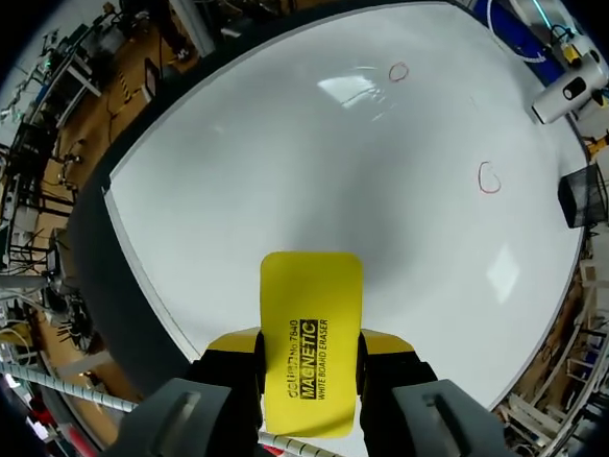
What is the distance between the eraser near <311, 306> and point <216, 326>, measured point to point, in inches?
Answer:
5.1in
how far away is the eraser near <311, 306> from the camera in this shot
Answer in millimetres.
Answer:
90mm
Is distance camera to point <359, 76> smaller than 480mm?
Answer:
Yes
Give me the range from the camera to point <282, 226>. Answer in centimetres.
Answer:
18.2cm
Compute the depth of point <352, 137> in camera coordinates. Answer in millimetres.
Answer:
189mm
